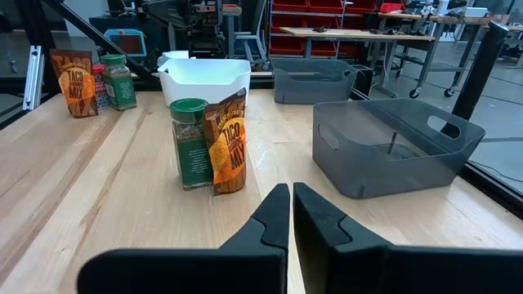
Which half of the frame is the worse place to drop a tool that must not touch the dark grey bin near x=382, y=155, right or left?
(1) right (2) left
(1) right
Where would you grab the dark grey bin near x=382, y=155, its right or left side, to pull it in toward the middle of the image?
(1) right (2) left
(2) left
